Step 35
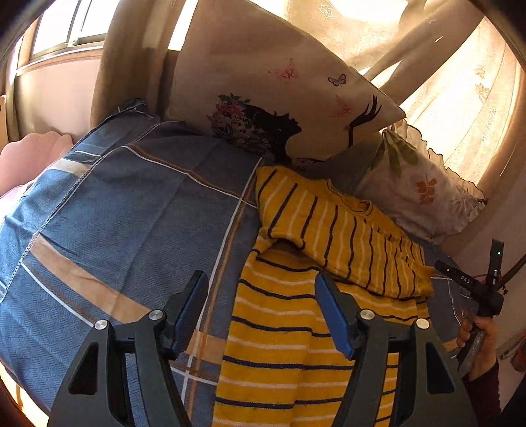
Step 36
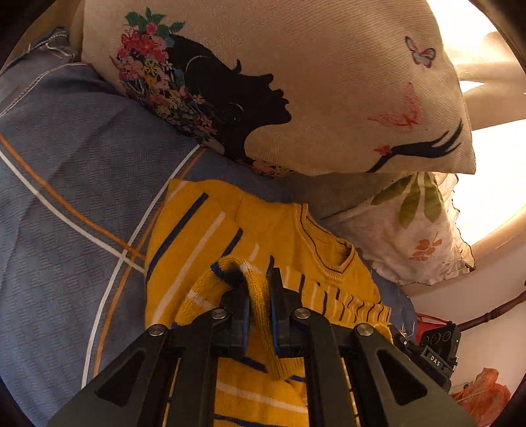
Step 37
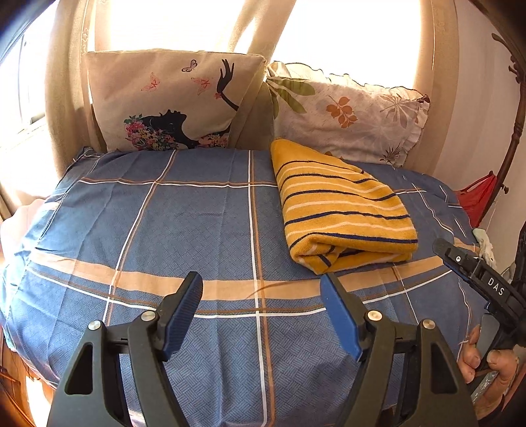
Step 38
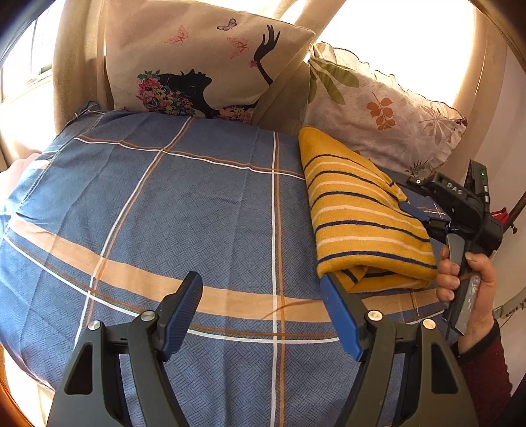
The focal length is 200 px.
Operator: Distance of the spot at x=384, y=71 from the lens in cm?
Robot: 30.0
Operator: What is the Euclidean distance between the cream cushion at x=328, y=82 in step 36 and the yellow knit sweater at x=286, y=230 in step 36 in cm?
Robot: 16.5
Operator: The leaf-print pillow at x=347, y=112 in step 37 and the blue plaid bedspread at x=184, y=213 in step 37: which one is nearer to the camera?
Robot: blue plaid bedspread
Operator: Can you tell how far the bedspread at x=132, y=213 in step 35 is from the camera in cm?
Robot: 20.5
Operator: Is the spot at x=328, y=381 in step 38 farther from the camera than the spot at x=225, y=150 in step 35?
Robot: No
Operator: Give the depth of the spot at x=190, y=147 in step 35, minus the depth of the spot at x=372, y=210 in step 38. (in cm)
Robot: 9.2
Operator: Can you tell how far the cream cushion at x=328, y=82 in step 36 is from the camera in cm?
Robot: 8.9
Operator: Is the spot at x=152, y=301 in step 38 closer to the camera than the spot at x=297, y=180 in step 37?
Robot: Yes
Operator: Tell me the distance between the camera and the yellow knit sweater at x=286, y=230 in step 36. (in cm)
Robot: 22.8
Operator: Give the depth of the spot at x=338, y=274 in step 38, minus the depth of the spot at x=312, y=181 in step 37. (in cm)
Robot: -10.9
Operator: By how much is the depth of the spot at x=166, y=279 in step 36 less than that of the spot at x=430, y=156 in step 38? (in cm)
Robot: 28.3
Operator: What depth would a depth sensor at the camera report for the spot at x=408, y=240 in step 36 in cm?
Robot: 28.1
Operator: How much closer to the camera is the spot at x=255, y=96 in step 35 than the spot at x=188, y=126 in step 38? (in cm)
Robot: 8.1
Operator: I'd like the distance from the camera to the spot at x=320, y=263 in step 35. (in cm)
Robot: 24.5
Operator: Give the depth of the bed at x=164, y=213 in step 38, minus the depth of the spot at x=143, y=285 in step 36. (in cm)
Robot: 9.5
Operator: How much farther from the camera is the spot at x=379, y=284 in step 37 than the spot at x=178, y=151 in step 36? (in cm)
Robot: 6.3
